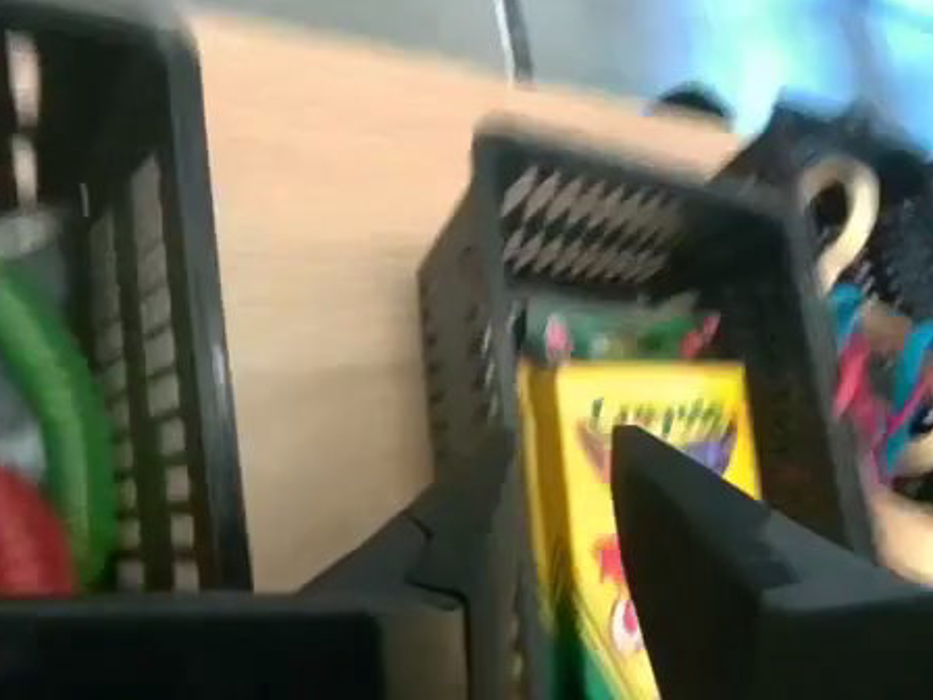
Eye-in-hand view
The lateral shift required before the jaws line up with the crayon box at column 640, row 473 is 0.3in right.
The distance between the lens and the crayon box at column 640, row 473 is 3.4in.
